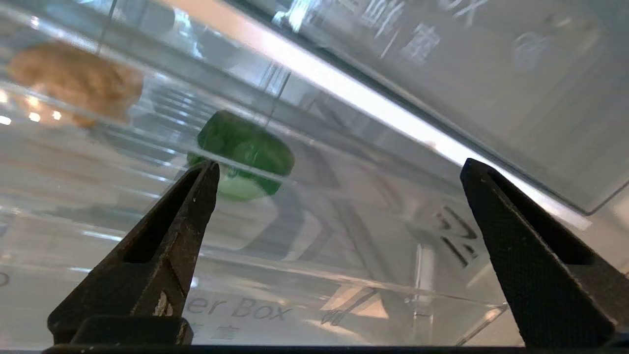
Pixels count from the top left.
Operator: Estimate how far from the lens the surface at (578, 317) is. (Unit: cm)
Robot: 6.8
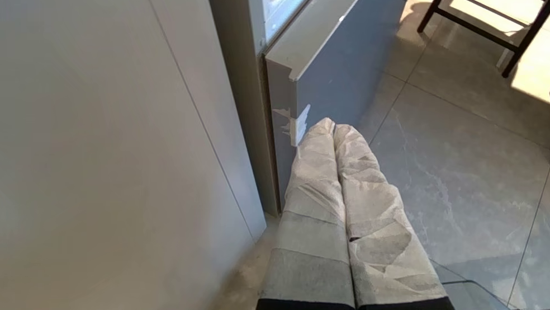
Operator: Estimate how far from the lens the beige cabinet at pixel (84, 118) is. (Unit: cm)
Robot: 30.6
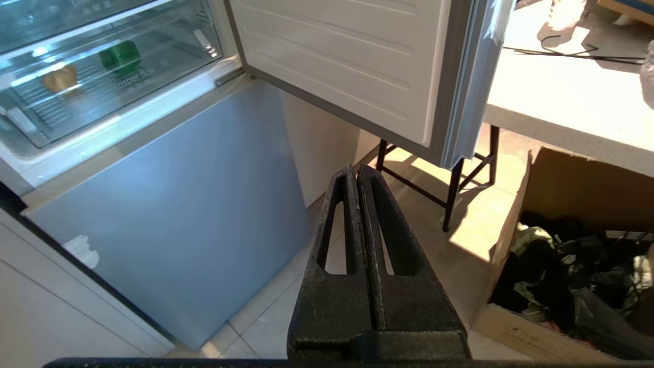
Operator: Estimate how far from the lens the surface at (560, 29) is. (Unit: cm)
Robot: 70.5
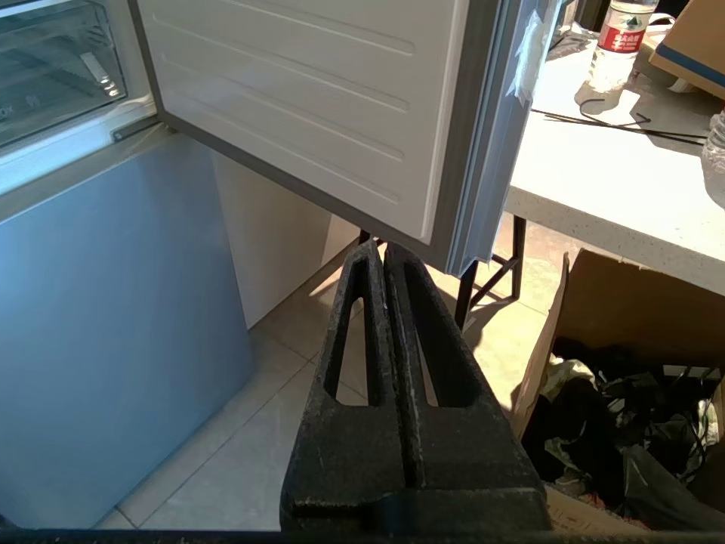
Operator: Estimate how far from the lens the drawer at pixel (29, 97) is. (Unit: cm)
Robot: 67.4
